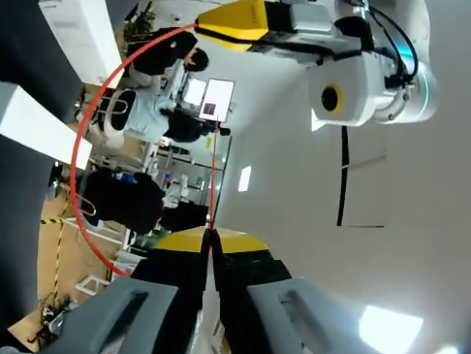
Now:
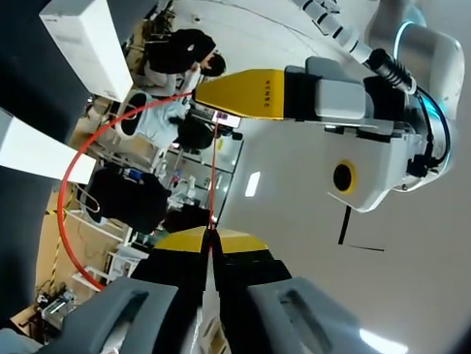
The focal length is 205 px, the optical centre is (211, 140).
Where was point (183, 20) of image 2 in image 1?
[163, 21]
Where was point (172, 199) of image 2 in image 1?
[167, 199]
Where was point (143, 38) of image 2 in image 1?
[125, 40]
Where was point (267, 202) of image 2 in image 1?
[262, 196]
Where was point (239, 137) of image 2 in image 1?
[227, 132]
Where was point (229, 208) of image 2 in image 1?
[223, 205]
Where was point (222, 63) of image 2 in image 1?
[205, 58]
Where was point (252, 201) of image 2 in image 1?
[246, 196]
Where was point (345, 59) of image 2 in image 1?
hidden
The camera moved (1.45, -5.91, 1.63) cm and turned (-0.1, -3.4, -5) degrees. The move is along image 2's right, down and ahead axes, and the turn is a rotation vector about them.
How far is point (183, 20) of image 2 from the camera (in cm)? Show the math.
In image 1: (163, 21)
Lens distortion: too large to triangulate
Depth ≈ 261.4 cm
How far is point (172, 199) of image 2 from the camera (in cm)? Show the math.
In image 1: (167, 199)
Lens distortion: small
With the camera's turn undone = (167, 199) rotated by (0.1, 3.4, 5) degrees = (175, 194)
Shift in y = 194 − 199 = -5 px, too small to triangulate
Depth ≈ 293.5 cm
